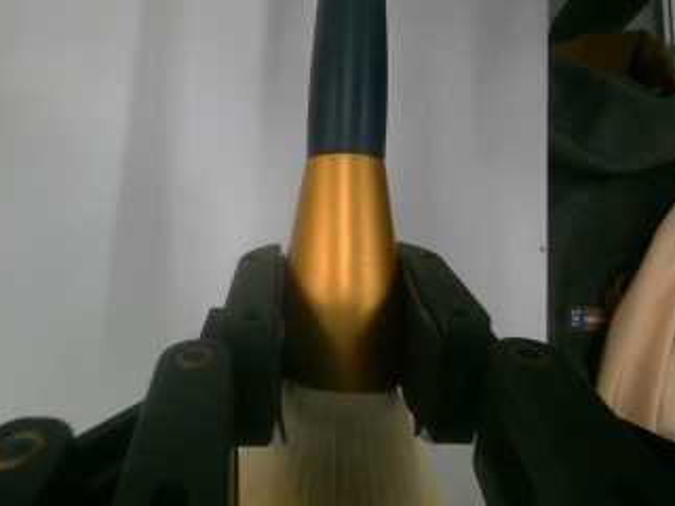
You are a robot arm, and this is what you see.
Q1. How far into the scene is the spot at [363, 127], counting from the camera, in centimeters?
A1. 7.9

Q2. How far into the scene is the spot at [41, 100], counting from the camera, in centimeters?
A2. 16.6

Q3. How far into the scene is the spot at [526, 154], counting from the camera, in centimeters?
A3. 21.3

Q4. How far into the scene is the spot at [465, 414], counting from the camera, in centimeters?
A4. 7.4

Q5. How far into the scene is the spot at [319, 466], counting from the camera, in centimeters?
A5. 7.2

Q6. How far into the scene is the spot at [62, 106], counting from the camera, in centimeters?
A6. 16.8

